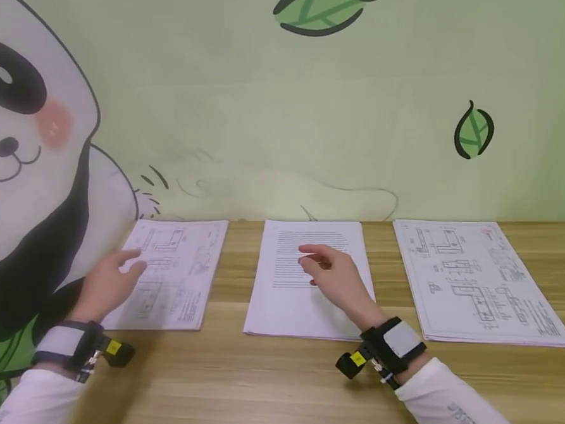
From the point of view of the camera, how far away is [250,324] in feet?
1.764

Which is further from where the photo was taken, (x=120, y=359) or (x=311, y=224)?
(x=311, y=224)

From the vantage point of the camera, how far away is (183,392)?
0.467 metres

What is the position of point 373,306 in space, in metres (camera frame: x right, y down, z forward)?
(0.115, 0.133, 0.414)

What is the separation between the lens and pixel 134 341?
0.531m

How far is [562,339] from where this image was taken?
1.594 ft

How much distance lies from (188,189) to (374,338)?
0.507 meters

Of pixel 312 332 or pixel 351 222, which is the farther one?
pixel 351 222

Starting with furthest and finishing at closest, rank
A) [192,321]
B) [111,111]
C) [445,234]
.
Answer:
[445,234] > [111,111] > [192,321]

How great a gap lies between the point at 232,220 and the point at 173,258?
0.165 meters

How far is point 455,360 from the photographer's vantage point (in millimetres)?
467

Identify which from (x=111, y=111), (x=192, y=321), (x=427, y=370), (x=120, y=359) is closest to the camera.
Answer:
(x=427, y=370)

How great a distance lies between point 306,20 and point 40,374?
1.892 ft

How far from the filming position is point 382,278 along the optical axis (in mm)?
684

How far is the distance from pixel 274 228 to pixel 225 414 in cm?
39.4

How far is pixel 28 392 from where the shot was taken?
321 millimetres

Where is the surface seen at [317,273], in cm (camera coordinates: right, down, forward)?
(4.8, 9.5, 45.2)

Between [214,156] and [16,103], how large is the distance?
1.034ft

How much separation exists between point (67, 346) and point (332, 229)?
1.683 feet

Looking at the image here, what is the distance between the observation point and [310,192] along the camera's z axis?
70.4 centimetres

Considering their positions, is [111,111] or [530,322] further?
[111,111]

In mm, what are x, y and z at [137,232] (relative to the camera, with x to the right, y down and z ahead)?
(-331, 54, 747)

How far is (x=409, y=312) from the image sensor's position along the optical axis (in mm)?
550
